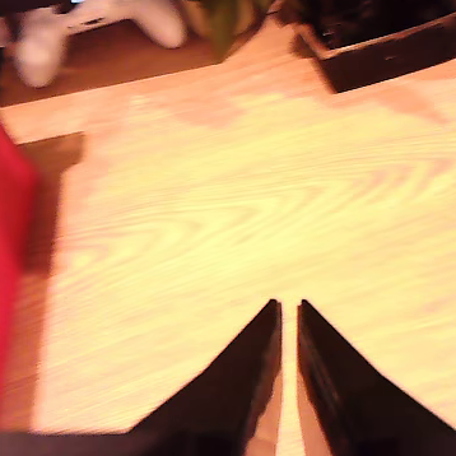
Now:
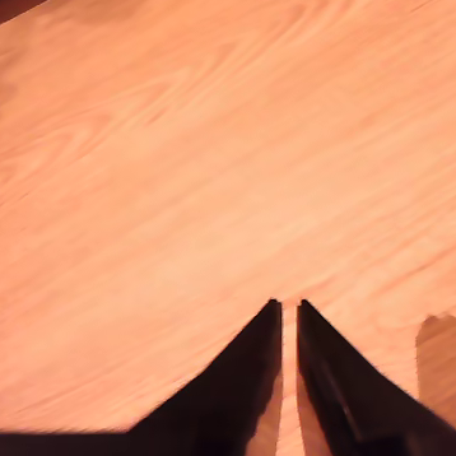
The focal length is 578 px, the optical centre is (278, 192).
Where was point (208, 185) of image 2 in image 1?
hidden
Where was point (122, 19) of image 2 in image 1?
[216, 127]
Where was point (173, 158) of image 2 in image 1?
[259, 287]
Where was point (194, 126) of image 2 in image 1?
[279, 261]
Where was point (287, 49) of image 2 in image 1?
[367, 211]
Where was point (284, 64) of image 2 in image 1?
[364, 225]
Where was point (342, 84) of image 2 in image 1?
[414, 263]
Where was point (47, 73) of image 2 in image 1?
[140, 159]
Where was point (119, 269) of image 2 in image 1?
hidden
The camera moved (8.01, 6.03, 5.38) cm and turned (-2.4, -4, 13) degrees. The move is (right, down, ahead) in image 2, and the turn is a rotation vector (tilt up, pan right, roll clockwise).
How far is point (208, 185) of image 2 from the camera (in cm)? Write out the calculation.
Same point in image 1: hidden, so can't triangulate
Depth ≈ 28.4 cm
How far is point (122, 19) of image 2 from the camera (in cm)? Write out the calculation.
Same point in image 1: (216, 127)
Lens distortion: small
Without the rotation = (216, 127) rotated by (2.4, 4, -13) degrees = (240, 114)
Parallax in x = 240 - 122 = 118 px
Pixels from centre = 240 - 278 = -38 px
Depth = (focal length * move right - pixels from centre * move ahead) / parallax = (578 * 8.01 - (-38) * 5.38) / 118 = (4629.78 - (-204.44)) / 118 = 4834.22 / 118 = 41.0 cm
